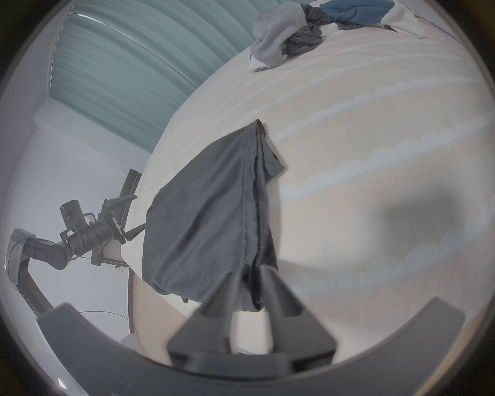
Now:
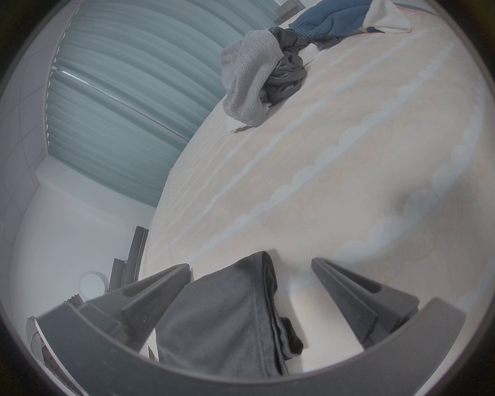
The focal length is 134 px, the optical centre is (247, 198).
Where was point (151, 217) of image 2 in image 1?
[146, 162]
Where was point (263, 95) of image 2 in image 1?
[284, 48]
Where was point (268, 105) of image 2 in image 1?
[286, 56]
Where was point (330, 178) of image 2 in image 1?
[315, 87]
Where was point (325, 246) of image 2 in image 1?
[306, 111]
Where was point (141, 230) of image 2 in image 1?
[134, 173]
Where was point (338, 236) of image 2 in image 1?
[315, 107]
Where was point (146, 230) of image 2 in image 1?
[139, 173]
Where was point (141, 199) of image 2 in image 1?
[138, 143]
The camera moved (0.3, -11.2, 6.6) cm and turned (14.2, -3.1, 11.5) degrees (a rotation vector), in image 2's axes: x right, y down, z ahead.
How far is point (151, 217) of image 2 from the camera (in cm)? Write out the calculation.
In image 1: (146, 162)
Lens distortion: too large to triangulate
Depth ≈ 212.7 cm
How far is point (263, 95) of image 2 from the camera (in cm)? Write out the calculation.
In image 1: (284, 48)
Lens distortion: too large to triangulate
Depth ≈ 20.3 cm
